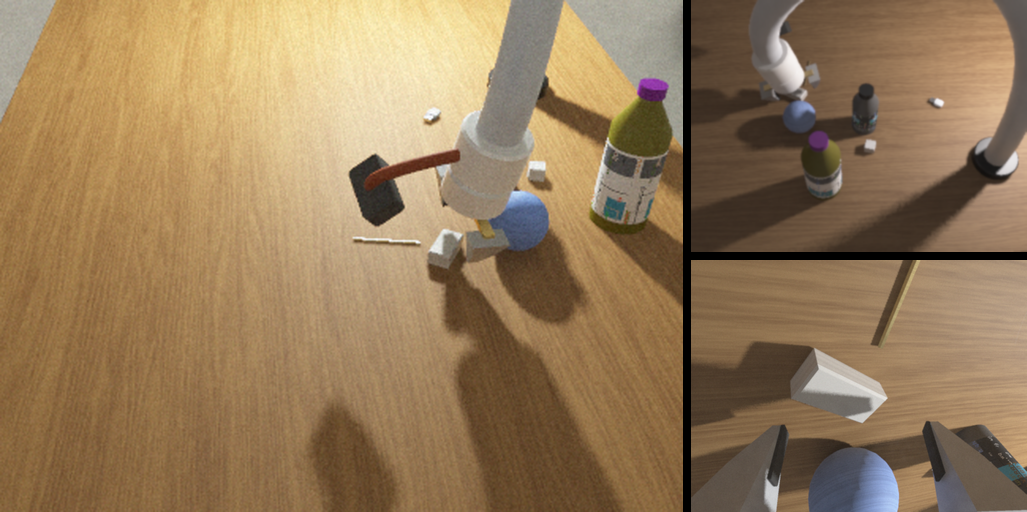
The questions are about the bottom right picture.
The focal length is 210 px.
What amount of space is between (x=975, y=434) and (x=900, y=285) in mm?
168

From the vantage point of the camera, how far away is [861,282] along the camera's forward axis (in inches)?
3.76

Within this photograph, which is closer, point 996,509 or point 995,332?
point 996,509

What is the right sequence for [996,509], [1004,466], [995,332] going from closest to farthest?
[996,509] < [995,332] < [1004,466]

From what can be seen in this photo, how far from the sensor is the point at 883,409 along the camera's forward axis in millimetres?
158

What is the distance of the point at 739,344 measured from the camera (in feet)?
0.325

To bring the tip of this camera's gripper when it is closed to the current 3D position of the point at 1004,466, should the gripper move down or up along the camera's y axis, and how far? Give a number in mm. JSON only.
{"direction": "down", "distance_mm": 45}

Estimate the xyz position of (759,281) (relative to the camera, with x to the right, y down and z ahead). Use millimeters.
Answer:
(-40, -42, 85)

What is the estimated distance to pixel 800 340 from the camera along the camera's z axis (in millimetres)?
105

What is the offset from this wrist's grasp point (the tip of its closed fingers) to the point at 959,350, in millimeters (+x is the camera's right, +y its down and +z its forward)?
(67, -47, 19)

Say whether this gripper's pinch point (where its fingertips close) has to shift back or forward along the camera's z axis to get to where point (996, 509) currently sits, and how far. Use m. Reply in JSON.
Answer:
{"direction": "back", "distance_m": 0.047}

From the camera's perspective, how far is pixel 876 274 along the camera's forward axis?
9.5 cm

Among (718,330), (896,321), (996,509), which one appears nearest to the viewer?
(996,509)

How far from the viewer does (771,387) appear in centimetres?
11.9

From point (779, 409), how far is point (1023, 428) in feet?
0.895

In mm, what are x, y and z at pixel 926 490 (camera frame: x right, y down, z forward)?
(95, 149, 301)

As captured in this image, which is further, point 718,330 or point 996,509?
point 718,330

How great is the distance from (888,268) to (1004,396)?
16.5 centimetres

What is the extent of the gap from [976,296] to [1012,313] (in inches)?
1.32

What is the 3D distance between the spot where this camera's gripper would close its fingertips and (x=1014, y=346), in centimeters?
12.7

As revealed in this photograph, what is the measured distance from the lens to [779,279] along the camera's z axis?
8.6cm

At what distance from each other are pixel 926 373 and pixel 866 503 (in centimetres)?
9.1

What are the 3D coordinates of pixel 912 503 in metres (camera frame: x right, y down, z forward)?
(0.082, 0.180, 0.324)

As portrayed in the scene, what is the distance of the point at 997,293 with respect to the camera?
0.388 ft

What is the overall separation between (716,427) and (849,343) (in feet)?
0.308

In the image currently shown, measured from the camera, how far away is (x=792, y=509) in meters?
0.227
